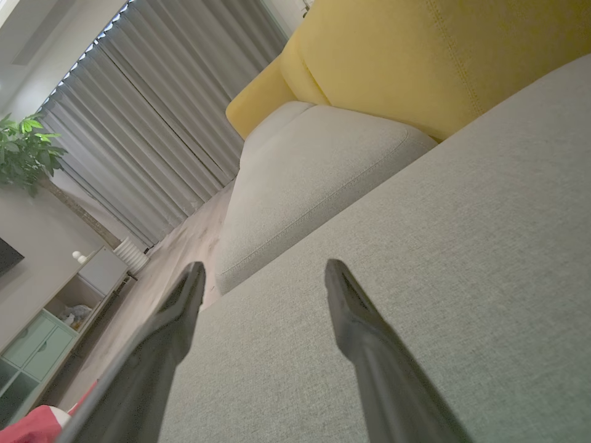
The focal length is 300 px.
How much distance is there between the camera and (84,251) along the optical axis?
2.990m

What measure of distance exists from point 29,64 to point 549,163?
4387 millimetres

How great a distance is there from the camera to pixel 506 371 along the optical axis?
0.544 feet

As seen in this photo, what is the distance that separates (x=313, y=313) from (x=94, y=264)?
9.725 feet

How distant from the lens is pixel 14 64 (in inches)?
110.61

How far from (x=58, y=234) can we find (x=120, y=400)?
3.703 m

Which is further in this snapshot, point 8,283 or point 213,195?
point 213,195

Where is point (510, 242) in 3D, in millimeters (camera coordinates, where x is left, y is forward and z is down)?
(-150, 227, 15)

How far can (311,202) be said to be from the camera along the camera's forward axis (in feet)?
2.086

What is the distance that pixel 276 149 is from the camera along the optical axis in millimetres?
1165

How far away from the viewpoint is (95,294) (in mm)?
2440

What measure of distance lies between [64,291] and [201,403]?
2894mm

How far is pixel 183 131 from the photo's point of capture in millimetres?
3525

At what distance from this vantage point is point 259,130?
2.280 metres

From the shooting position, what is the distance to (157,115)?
343.0 centimetres

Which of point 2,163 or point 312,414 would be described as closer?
point 312,414

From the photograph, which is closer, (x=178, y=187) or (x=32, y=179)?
(x=32, y=179)

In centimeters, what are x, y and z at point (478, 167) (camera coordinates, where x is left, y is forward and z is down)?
(-18.0, 32.4, -5.3)

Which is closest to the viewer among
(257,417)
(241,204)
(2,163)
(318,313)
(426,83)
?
(257,417)

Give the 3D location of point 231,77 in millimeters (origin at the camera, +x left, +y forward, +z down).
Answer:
(706, 3397, -1580)

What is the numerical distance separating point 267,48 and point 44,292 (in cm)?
325.2

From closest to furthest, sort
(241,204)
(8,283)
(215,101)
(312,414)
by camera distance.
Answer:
(312,414) → (241,204) → (8,283) → (215,101)

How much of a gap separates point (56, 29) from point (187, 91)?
4.726 ft
